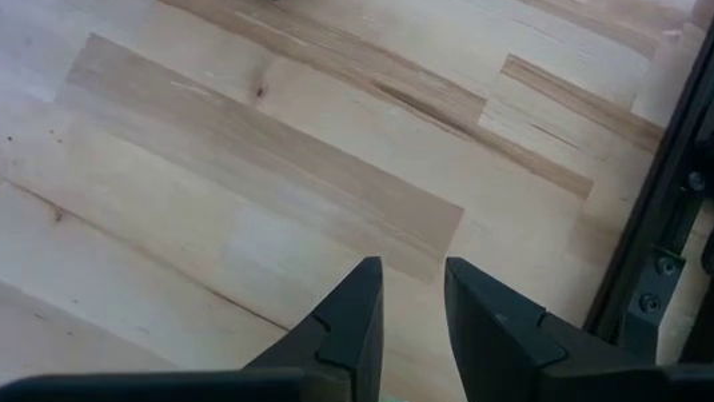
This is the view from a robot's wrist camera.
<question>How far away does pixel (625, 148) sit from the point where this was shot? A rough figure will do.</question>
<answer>Approximately 23 cm.</answer>
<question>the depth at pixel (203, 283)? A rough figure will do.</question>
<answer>Approximately 23 cm.</answer>
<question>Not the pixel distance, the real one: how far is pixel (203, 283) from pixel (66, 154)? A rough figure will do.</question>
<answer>Approximately 10 cm.</answer>
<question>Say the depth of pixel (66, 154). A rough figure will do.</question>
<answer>Approximately 23 cm.</answer>
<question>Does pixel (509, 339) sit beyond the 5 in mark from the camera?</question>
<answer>No.</answer>
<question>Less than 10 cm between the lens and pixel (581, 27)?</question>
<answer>No.</answer>
